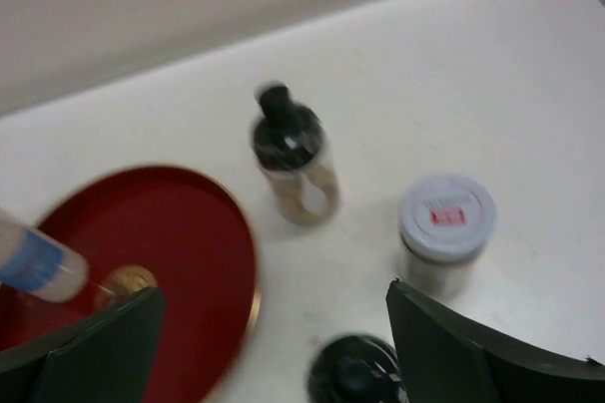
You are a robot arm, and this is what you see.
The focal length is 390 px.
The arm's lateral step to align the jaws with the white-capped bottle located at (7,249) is 24 cm left.
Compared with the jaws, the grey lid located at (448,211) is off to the right.
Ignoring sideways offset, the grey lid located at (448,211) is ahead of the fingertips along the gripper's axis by 10 cm.
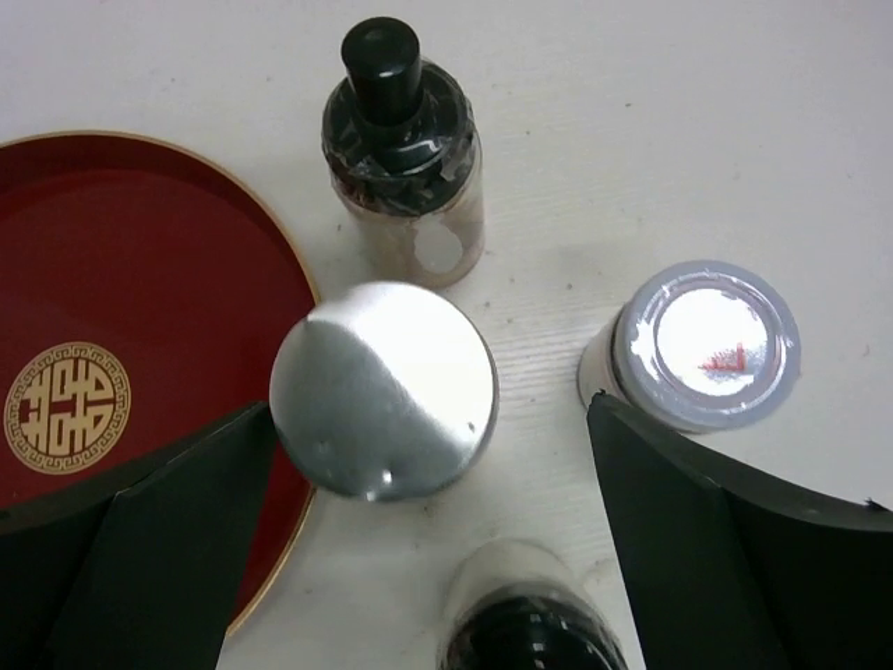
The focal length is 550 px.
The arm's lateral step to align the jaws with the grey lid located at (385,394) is 1 cm left.
